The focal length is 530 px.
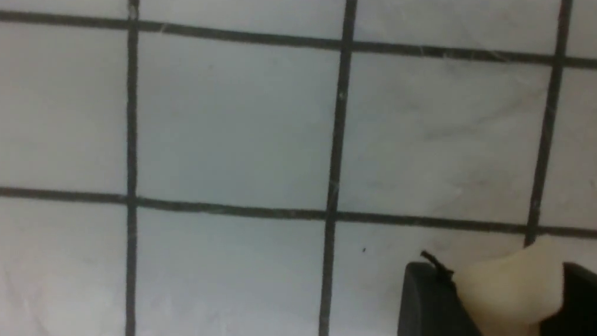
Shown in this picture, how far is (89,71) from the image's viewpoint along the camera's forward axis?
117mm

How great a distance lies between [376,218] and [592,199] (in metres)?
0.05

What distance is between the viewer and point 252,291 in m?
0.13

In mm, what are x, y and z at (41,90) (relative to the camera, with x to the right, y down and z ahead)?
(-57, -17, 117)

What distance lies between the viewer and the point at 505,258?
0.13 meters

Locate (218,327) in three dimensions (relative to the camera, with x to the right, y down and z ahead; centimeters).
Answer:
(-1.9, 3.8, 12.7)

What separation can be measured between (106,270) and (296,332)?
0.05 metres

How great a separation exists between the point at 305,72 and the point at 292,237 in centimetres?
3.8

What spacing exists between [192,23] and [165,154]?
0.098 feet

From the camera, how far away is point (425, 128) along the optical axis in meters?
0.12

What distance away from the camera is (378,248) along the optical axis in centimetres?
12.6

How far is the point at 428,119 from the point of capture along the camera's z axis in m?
0.12

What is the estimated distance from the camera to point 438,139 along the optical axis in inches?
4.82

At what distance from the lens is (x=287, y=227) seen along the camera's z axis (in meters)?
0.12

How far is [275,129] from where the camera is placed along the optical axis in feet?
0.40

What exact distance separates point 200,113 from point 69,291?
0.05m

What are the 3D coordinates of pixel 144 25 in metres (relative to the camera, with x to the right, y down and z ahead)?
(-0.034, -0.031, 0.116)

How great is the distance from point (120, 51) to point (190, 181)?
0.03 metres
